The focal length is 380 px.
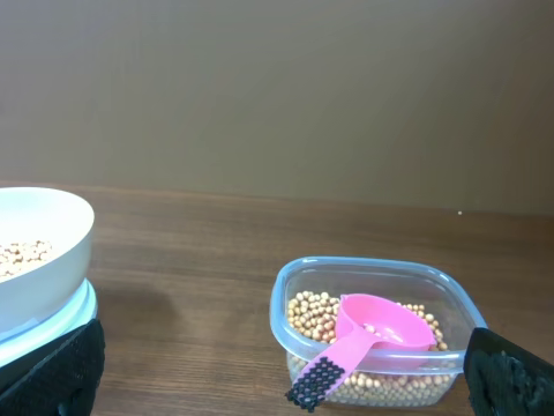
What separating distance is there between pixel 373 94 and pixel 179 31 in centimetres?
29.5

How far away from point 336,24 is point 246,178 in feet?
0.881

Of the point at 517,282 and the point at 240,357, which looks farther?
the point at 517,282

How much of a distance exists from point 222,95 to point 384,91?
0.245 metres

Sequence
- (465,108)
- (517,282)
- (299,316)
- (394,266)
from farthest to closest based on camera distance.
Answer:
(465,108), (517,282), (394,266), (299,316)

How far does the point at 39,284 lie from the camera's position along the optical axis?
266 mm

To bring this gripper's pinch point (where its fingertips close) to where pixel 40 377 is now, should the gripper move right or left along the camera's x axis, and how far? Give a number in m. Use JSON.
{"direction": "left", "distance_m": 0.047}

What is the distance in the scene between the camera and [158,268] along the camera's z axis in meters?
0.438

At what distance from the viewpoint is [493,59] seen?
53.1 cm

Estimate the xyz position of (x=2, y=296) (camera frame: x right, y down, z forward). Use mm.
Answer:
(-180, 58, 248)

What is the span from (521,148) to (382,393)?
19.83 inches

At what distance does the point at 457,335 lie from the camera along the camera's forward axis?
0.296m

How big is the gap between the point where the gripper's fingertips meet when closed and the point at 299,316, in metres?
0.230

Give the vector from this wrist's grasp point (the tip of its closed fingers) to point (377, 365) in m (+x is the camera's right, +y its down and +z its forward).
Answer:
(0.063, 0.067, 0.145)

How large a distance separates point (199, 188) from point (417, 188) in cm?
36.8

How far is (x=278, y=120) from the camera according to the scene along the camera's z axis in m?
0.582

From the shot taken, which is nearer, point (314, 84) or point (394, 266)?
point (394, 266)

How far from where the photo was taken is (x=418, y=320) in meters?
0.297

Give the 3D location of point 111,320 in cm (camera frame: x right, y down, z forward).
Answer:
(-15.7, 10.7, 35.9)

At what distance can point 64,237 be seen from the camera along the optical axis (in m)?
0.372

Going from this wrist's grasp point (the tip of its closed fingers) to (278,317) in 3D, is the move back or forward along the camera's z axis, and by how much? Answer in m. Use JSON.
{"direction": "forward", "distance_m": 0.176}

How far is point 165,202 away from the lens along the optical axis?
59.5 centimetres

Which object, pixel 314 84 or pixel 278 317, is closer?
pixel 278 317

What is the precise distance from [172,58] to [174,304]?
358 millimetres

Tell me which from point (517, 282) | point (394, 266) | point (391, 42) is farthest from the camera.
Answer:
point (391, 42)

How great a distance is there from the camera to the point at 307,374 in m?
0.203

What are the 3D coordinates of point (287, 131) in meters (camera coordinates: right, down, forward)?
(0.018, -0.121, 0.589)
